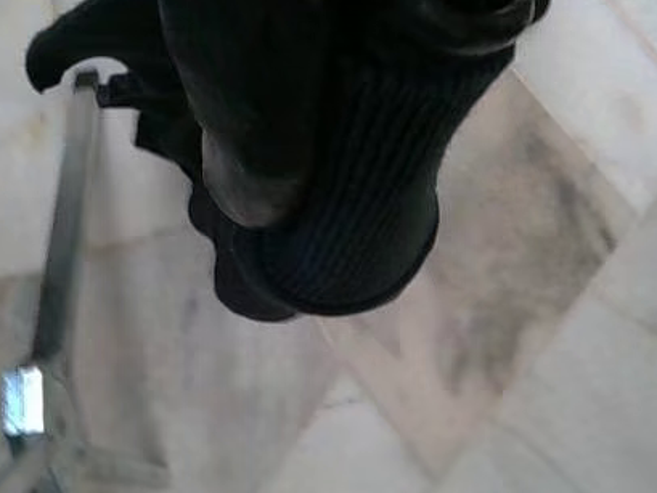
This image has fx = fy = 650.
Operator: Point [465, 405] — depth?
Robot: 67.3 centimetres
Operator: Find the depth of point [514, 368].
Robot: 67.3 centimetres
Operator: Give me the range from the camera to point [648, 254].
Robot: 66.4 centimetres
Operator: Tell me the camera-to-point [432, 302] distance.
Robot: 66.7 centimetres
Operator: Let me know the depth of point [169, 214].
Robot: 63.2 centimetres
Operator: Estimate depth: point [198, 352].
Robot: 64.8 centimetres
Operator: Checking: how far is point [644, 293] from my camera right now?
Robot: 66.8 centimetres
